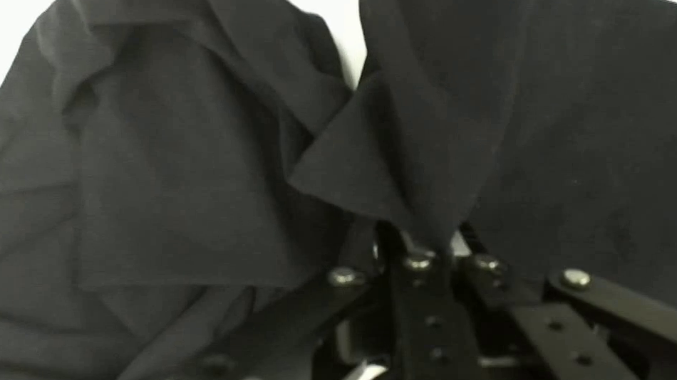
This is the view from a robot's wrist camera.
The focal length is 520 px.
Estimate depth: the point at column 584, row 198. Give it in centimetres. 22.1 centimetres
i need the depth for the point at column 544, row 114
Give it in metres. 0.215 metres
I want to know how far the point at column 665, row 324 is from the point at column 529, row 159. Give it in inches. 4.6 inches
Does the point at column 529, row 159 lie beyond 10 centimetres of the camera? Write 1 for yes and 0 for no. 1
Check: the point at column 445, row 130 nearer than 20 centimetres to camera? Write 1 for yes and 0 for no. 1
